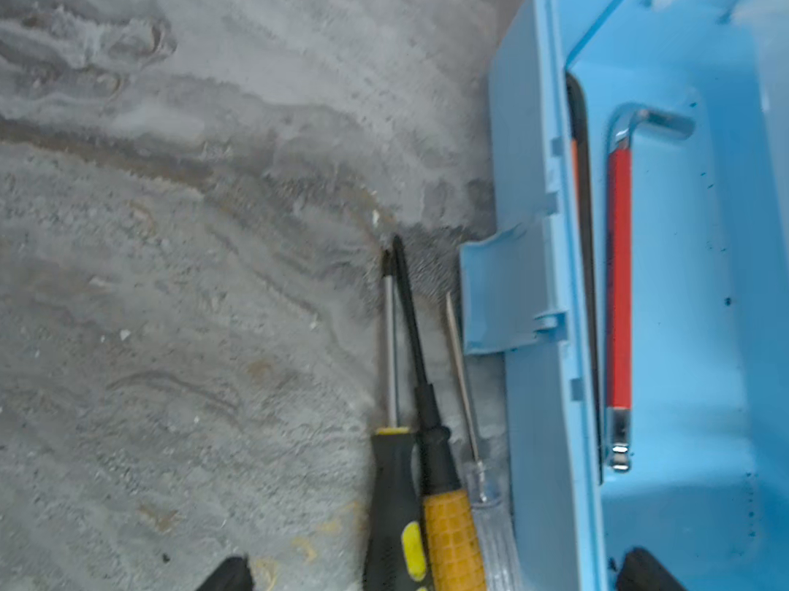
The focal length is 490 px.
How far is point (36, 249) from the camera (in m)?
0.19
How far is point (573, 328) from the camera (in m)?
0.17
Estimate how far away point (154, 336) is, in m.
0.20
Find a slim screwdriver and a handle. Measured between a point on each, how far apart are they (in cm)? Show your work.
Slim screwdriver: at (451, 538), depth ~ 19.7 cm
Handle: at (393, 571), depth ~ 18.5 cm
Difference in the image plane ~ 2.3 cm
Depth difference = 19.7 - 18.5 = 1.2 cm
Straight-line distance = sqrt(difference in the image plane**2 + depth difference**2) = sqrt(2.3**2 + 1.2**2) = 2.6 cm
